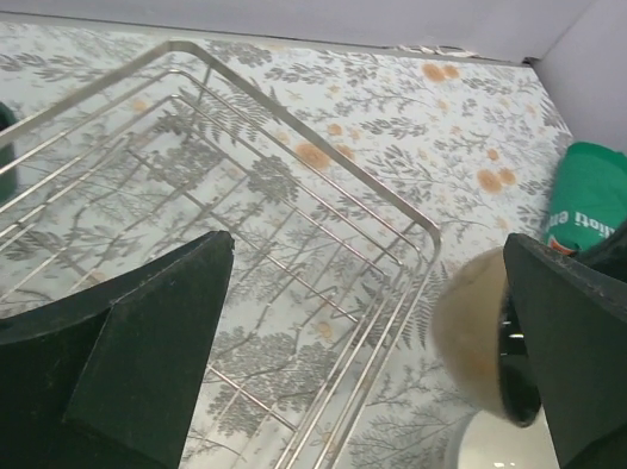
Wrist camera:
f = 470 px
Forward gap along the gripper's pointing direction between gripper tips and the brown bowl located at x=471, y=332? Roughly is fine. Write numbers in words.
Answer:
two centimetres
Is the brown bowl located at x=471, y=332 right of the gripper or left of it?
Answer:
right
